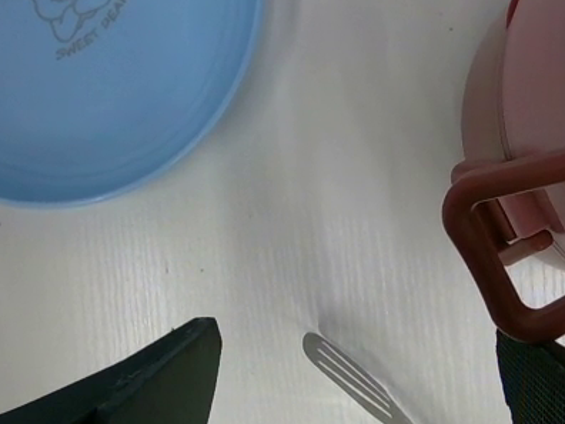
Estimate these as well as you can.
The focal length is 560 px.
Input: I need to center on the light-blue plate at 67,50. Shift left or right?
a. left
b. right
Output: a
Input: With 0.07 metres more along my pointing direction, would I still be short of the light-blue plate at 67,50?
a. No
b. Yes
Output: b
